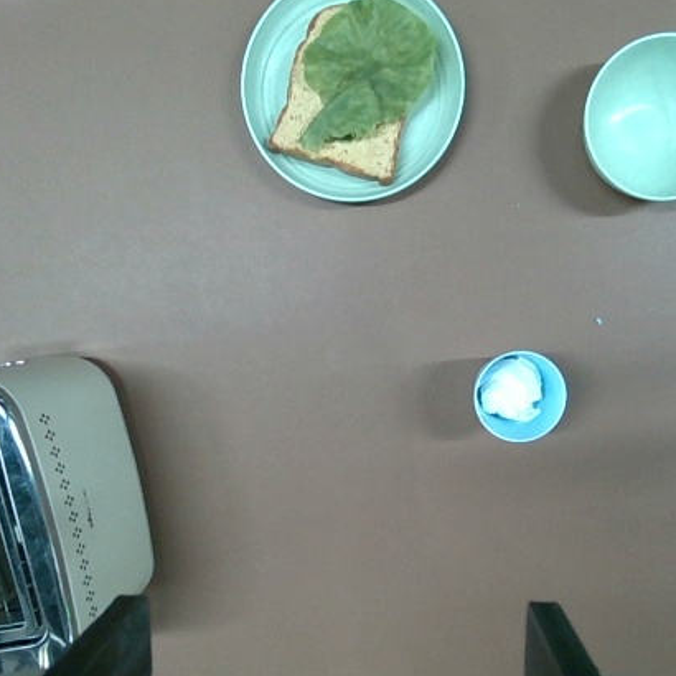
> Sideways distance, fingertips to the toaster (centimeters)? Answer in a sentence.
Seen from the wrist camera, the toaster is offset from the fingertips by 25.5 cm left.
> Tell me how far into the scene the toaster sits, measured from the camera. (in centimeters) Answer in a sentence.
In this image, the depth of the toaster is roughly 46.4 cm.
